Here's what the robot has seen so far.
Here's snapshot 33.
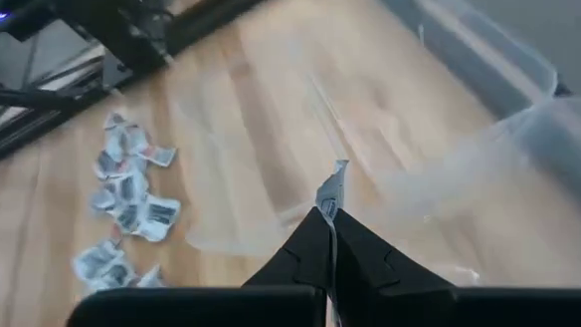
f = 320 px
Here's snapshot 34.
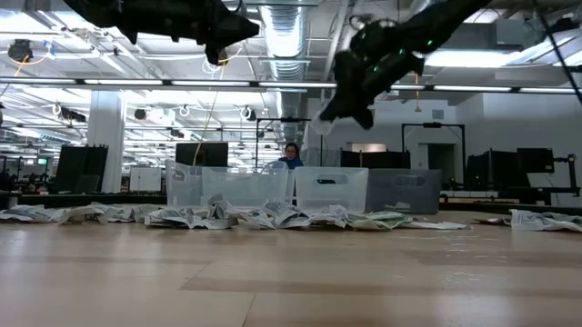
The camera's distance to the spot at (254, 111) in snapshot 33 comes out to 409 mm.
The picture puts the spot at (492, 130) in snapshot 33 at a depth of 281 mm.
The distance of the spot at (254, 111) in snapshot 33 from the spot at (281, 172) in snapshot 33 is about 104 mm.
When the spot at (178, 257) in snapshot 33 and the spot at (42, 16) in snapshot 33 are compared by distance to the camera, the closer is the spot at (178, 257) in snapshot 33.
